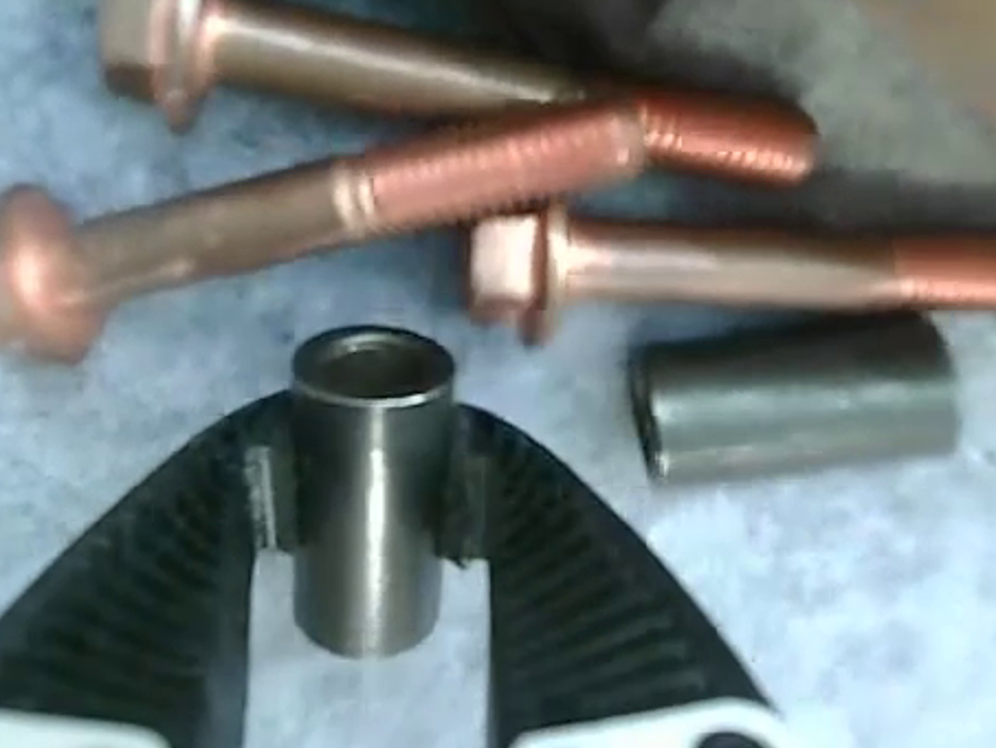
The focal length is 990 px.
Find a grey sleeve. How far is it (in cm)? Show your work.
Position in the image: (797, 394)
Edges: (784, 323), (804, 471)
Apparent span = sqrt((804 - 784)^2 + (471 - 323)^2) = 149 px
True span ≈ 1.8 cm
Depth = focal length * true span / apparent span = 990 * 1.8 / 149 = 12.0 cm
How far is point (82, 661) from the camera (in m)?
0.08
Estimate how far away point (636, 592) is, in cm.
9.1
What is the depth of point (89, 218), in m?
0.11
